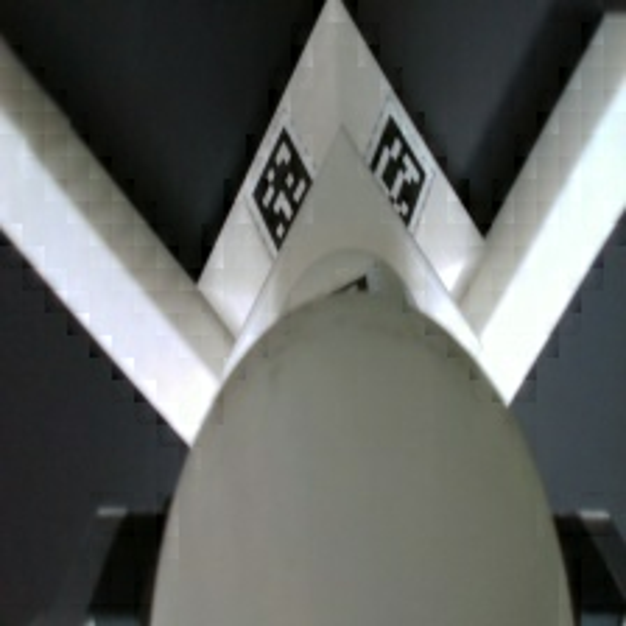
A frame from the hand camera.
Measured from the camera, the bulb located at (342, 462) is 6.4 cm away.
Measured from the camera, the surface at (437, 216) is 17.5 cm away.
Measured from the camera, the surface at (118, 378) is 20.4 cm away.
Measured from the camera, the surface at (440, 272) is 17.6 cm away.
